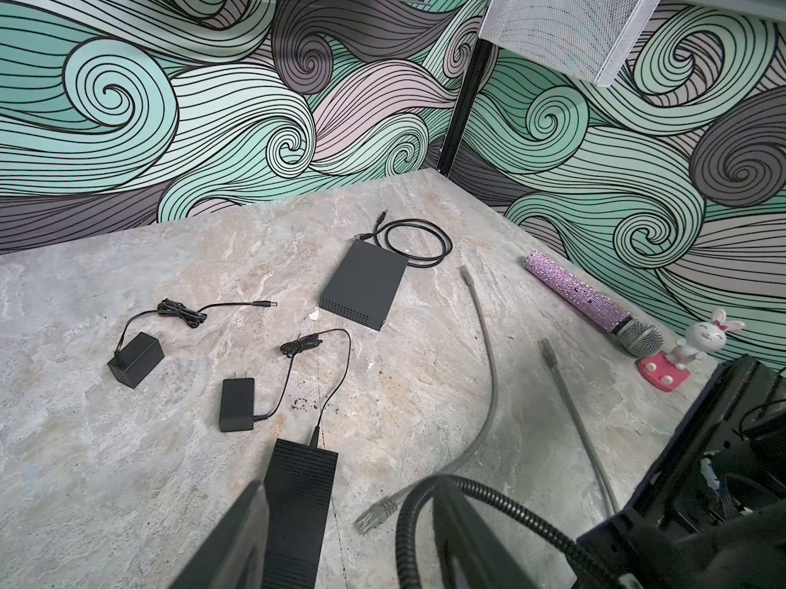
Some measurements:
Q1. Suppose someone nudged the switch near 300,509 closer to the gripper. In the camera's view, would it shift right or left?
A1. Right

Q2. If the camera image were accidentally flipped horizontally once, which side of the gripper would the switch near 300,509 be on, right or left?
A2. Right

